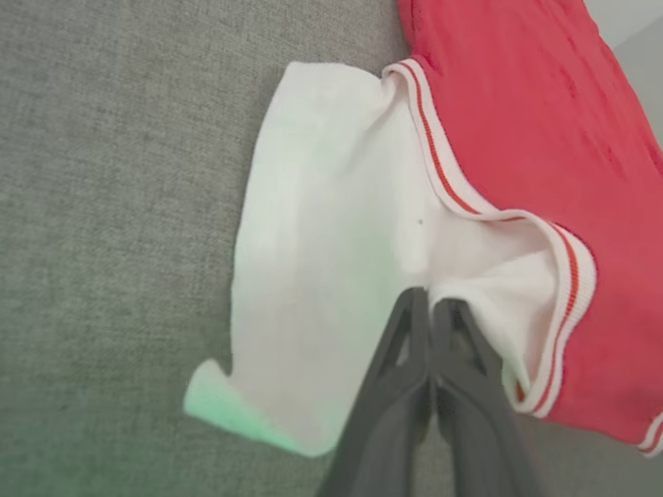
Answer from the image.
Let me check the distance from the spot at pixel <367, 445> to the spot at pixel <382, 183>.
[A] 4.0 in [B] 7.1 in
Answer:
[A]
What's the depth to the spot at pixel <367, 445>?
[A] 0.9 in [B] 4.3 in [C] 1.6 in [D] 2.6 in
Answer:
[D]
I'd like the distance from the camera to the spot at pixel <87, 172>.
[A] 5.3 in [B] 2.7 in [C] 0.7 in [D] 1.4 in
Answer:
[A]
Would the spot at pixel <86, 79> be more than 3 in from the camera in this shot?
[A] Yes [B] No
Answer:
[A]
